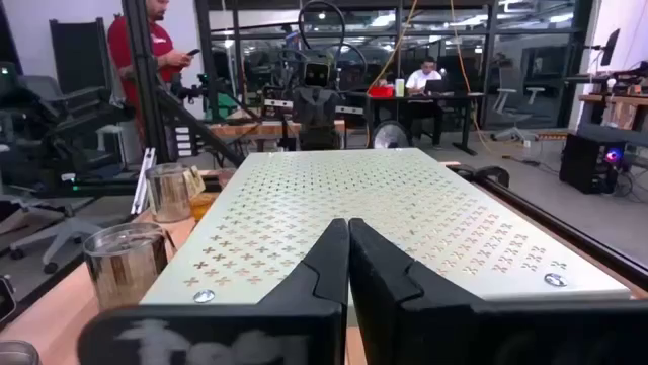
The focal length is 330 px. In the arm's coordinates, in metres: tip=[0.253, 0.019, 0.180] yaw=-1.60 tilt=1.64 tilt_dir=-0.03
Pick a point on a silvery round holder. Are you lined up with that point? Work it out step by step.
Silvery round holder: at (125, 249)
Where the gripper would land if it went straight down: (357, 349)
Offset right in the picture ~ -0.227 m
Offset up in the picture ~ 0.211 m
Picture right, in the arm's axes = (cos(yaw), sin(yaw)) = (cos(-1.60), sin(-1.60)) = (-0.029, -1.000)
Picture up, in the arm's axes = (-sin(yaw), cos(yaw)) = (1.000, -0.029)
Move = offset right * picture right + offset up * picture up = -0.227 * (-0.029, -1.000) + 0.211 * (1.000, -0.029) = (0.218, 0.221) m
Target = tip + move = (0.253, 0.019) + (0.218, 0.221) = (0.471, 0.240) m
Distance to move = sqrt(0.218**2 + 0.221**2) = 0.310 m
Lined up (within 0.02 m)? 0.310 >= 0.02, so no
